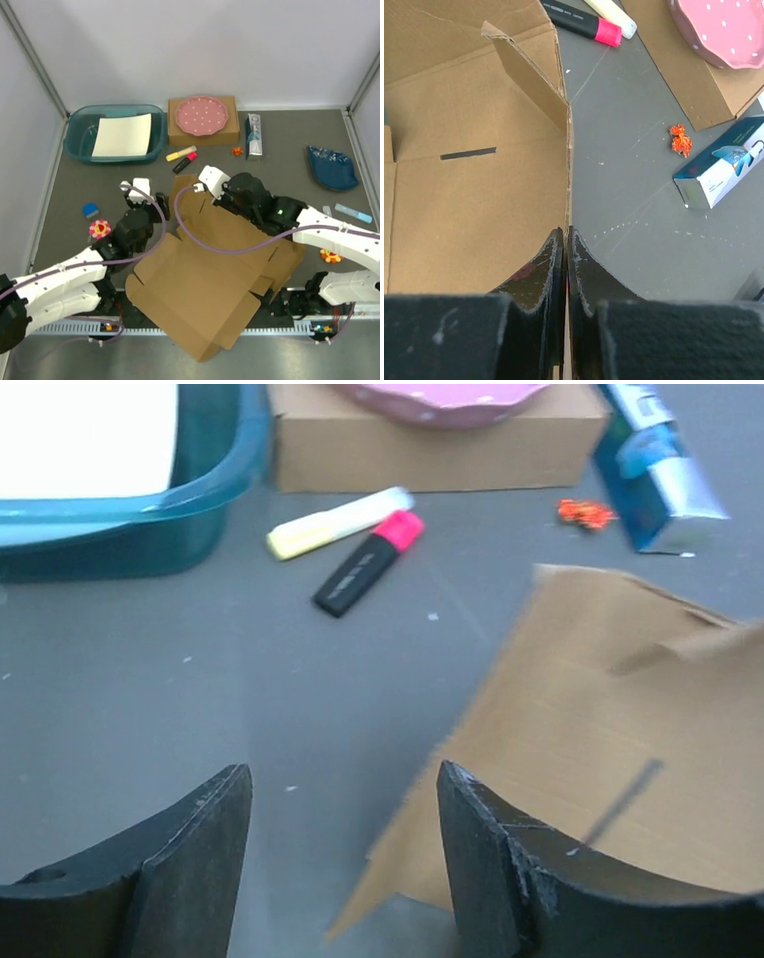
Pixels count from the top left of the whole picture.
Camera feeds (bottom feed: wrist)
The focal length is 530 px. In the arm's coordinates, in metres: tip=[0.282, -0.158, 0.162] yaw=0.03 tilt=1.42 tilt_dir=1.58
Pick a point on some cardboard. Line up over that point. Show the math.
Cardboard: at (602, 749)
Going straight down, the gripper lands at: (306, 889)
Error right in the image ≈ 0.113 m
Error up in the image ≈ 0.037 m
Image right, in the arm's axes = (cos(yaw), sin(yaw)) = (cos(0.03), sin(0.03)) = (1.000, 0.030)
Image up, in the arm's axes = (-sin(yaw), cos(yaw)) = (-0.030, 1.000)
Move = error right × image right + error up × image up = 0.113 × (1.000, 0.030) + 0.037 × (-0.030, 1.000) = (0.112, 0.040) m
New position = tip + move = (0.282, -0.158) + (0.112, 0.040) = (0.394, -0.118) m
Length of the move = √(0.112² + 0.040²) = 0.119 m
Lined up to begin with (within 0.02 m)? 0.119 ≥ 0.02, so no
